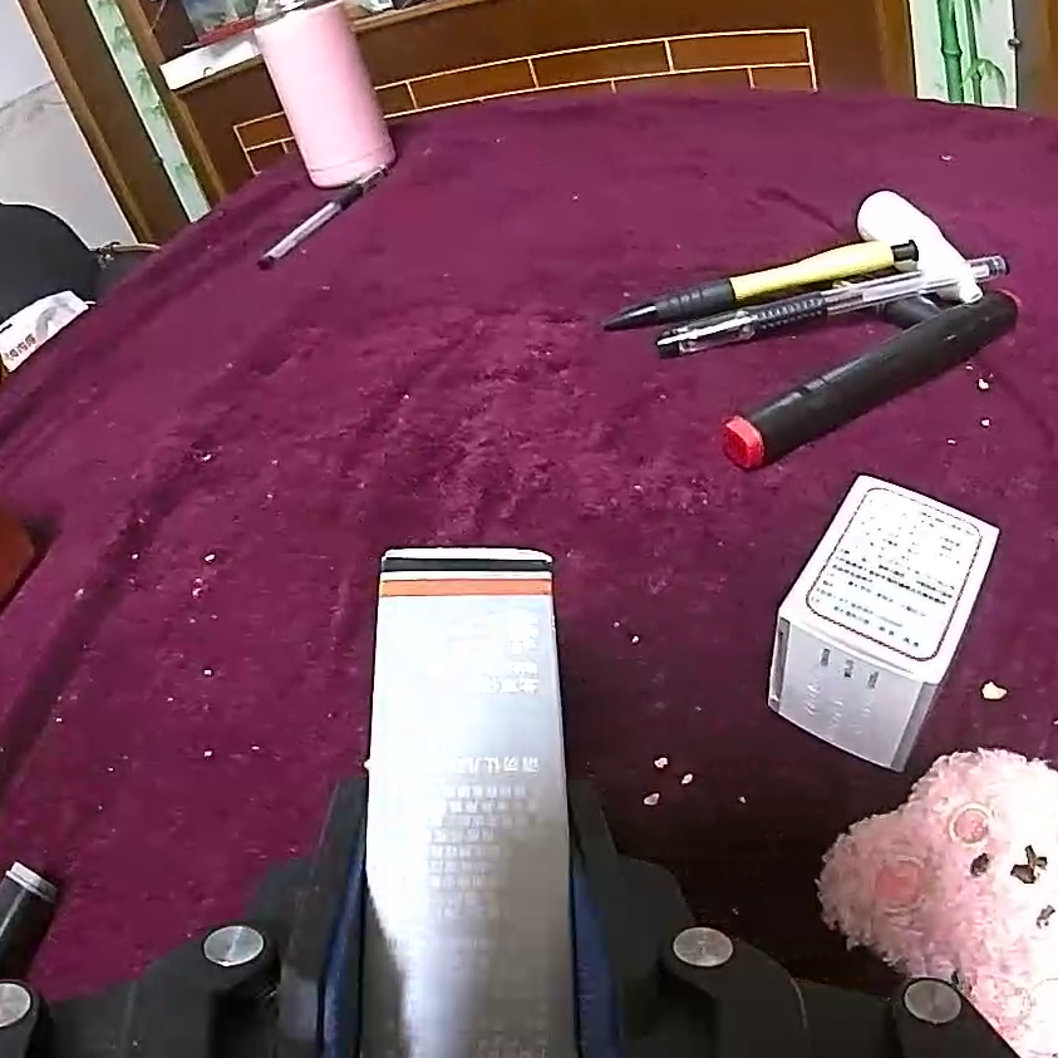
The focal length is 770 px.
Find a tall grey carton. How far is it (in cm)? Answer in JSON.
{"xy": [467, 812], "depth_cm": 10.0}
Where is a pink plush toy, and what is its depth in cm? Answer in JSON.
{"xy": [982, 887], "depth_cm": 9.5}
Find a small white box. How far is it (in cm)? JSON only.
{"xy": [881, 613], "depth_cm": 12.8}
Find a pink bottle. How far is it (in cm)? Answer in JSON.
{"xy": [324, 84], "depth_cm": 45.0}
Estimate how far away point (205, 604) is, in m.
0.23
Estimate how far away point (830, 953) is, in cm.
12.1
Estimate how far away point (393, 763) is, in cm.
10.6
